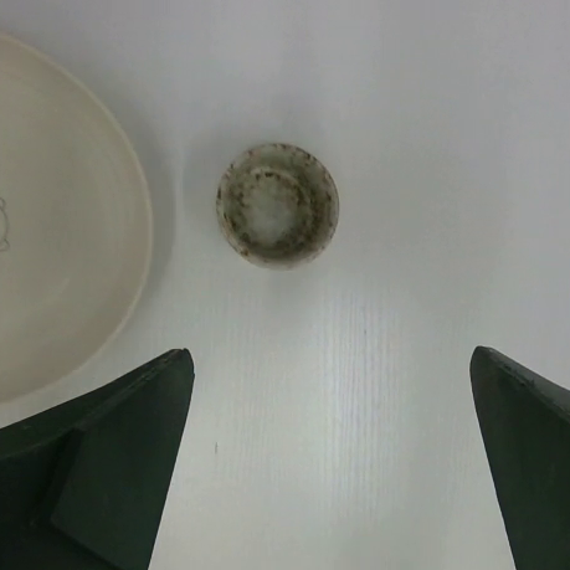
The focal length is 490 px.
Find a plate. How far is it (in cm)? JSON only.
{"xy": [37, 211], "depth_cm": 27.3}
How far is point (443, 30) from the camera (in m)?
0.34
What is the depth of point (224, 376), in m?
0.31
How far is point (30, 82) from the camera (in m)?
0.27
